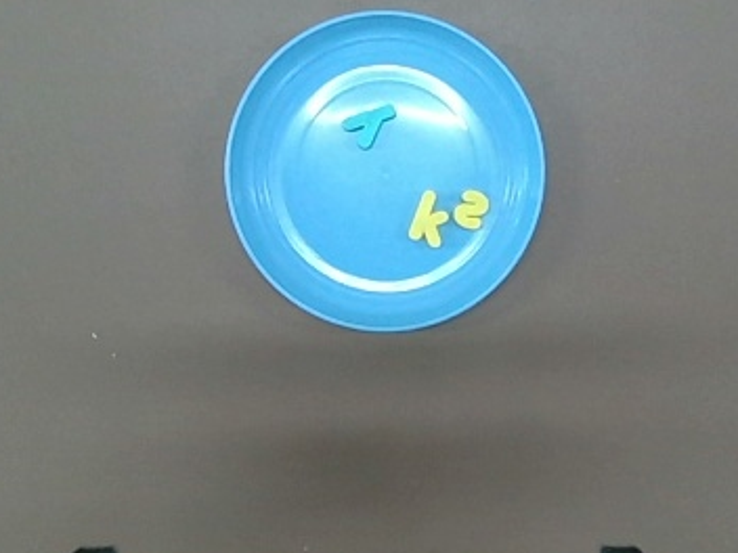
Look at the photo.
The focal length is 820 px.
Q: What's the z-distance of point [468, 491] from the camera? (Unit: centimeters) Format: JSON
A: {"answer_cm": 55.1}
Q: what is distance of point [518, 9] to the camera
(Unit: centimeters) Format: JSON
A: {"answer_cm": 50.7}
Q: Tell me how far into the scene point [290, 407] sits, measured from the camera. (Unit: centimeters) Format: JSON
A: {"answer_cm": 55.0}
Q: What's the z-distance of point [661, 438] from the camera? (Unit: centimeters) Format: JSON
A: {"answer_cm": 53.9}
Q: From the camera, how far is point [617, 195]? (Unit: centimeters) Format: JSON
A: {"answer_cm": 51.9}
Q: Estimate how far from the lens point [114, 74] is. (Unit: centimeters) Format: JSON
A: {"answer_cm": 52.7}
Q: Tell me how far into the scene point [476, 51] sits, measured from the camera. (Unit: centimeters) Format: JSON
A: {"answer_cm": 48.9}
